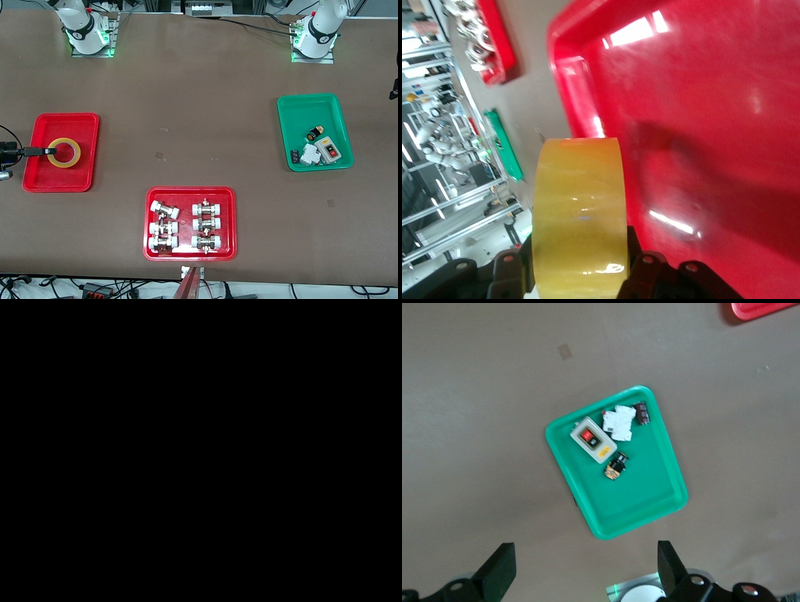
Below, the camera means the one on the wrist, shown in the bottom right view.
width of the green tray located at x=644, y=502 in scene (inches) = 10
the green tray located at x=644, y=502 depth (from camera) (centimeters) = 63
